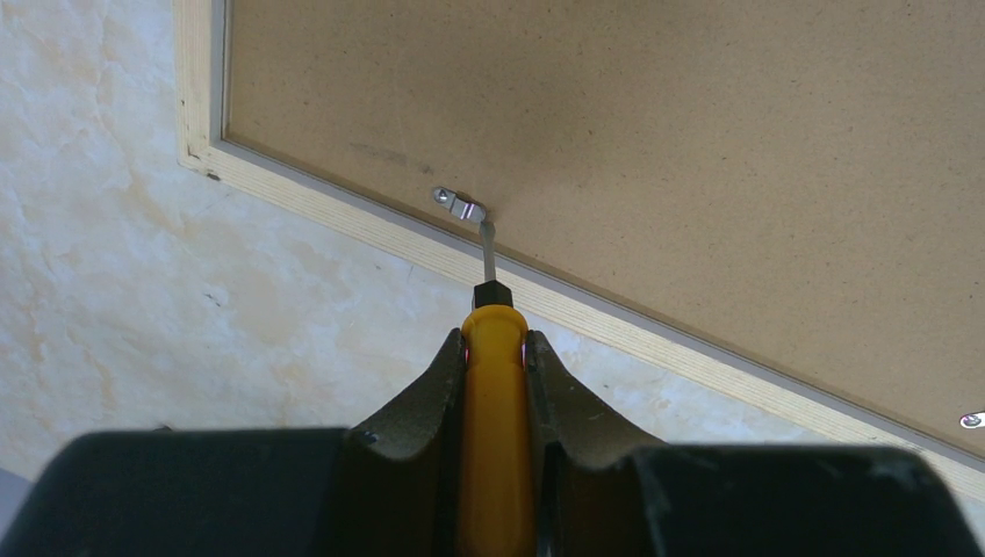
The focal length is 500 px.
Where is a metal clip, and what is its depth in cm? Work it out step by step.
Pixel: (466, 209)
Endpoints: (433, 194), (484, 218)
Span in pixels = √((484 - 433)² + (218 - 194)²) = 56 px
Physical span ≈ 2.3 cm
Depth = focal length × physical span / span in pixels = 500 × 2.3 / 56 = 20.5 cm
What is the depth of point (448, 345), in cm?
12.9
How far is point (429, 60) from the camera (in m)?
0.173
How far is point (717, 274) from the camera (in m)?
0.193
